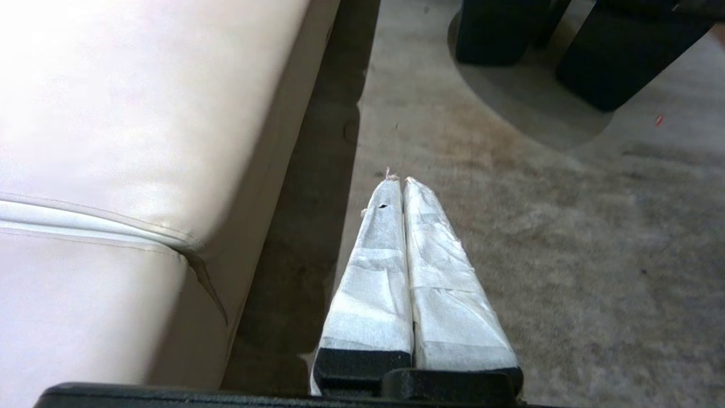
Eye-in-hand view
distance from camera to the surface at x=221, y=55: 19.1 inches
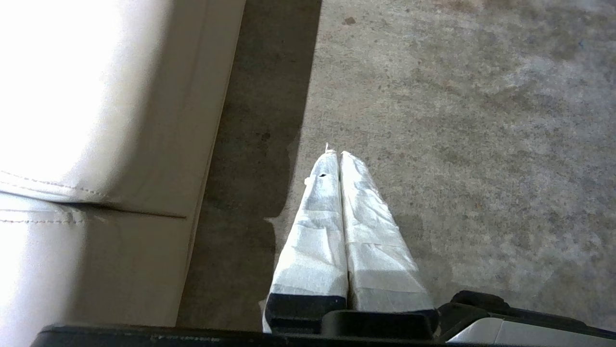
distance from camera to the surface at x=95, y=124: 8.7 inches
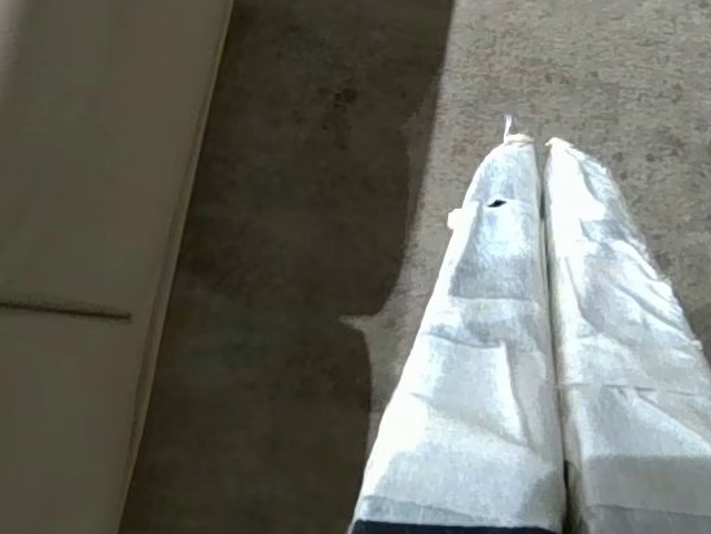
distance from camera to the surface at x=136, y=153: 14.9 inches
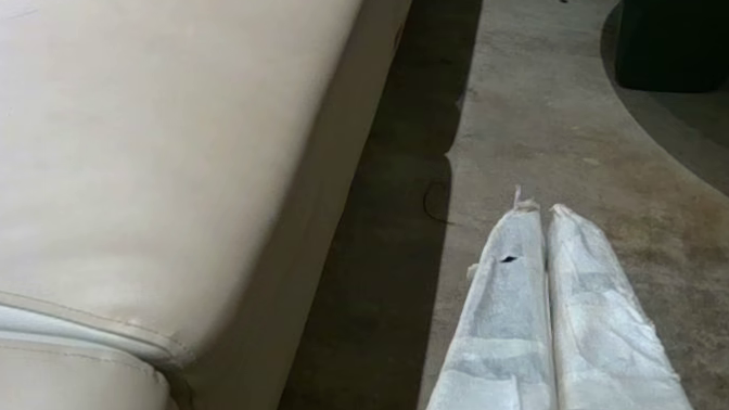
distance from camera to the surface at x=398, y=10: 41.3 inches
